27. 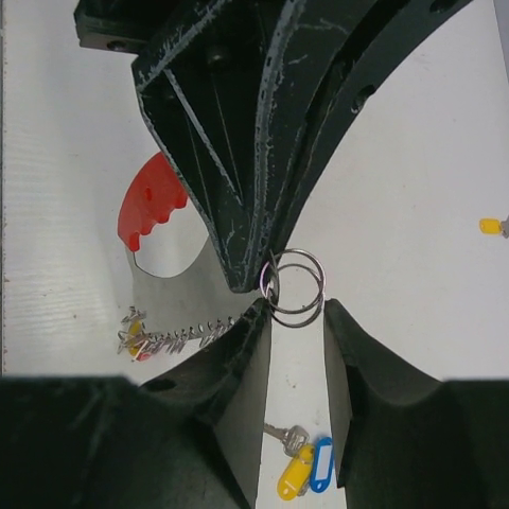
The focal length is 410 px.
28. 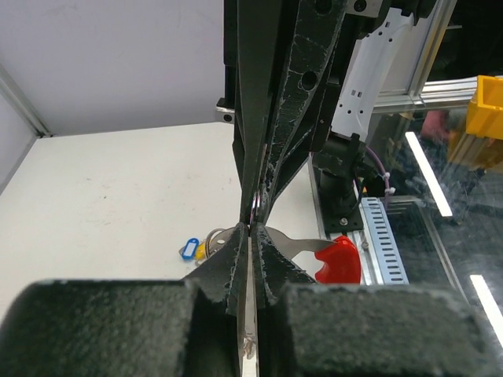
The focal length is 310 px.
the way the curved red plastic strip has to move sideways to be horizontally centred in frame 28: left.
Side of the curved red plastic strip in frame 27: left.
